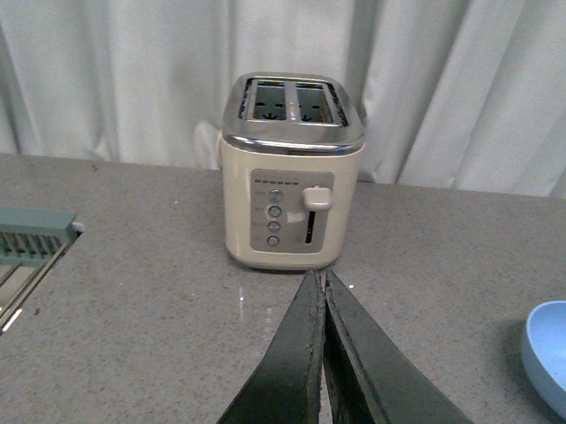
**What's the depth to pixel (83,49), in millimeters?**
about 554 mm

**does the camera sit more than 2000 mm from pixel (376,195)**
no

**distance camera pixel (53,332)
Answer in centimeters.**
about 36.5 cm

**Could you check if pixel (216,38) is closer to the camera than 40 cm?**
no

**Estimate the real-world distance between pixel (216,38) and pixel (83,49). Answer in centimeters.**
about 21.4 cm

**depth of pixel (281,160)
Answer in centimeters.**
about 34.3 cm

